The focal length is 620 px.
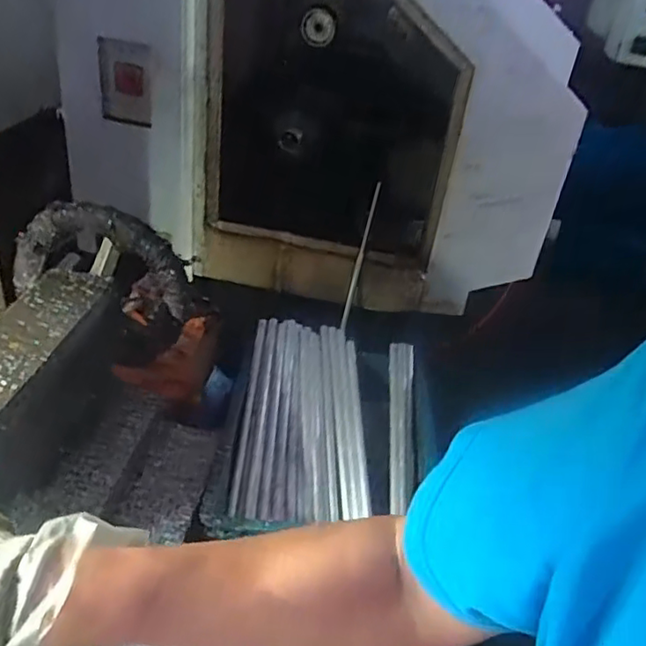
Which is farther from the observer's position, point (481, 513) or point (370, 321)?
point (370, 321)

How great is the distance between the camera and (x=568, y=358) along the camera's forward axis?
6.572ft

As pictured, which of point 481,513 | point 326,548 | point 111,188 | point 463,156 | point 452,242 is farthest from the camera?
point 111,188

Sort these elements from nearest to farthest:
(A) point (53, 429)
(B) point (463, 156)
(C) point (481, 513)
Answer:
(C) point (481, 513)
(A) point (53, 429)
(B) point (463, 156)

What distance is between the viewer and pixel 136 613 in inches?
12.61

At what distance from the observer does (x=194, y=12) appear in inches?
50.90

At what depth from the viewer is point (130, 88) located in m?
1.387

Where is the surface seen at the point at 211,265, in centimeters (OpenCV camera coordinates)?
(-27.7, -14.3, 154.6)

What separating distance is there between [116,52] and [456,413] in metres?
1.300

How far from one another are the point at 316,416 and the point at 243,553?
19.84 inches

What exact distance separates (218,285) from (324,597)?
1286 millimetres

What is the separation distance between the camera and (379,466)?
86.5 centimetres

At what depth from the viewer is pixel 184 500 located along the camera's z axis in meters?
0.670

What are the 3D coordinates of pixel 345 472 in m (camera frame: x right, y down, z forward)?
(0.030, 0.198, 0.824)

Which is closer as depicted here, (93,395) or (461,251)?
(93,395)

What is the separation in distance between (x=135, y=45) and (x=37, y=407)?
3.308ft

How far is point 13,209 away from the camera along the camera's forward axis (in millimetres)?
1575

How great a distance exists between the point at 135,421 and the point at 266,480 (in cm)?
18.5

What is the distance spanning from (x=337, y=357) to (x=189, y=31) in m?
0.823

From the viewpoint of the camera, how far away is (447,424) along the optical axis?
1769mm

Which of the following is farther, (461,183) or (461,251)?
(461,251)

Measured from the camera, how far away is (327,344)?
0.906m

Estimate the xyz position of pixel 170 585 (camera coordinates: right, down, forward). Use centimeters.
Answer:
(-8.0, 13.8, 32.6)
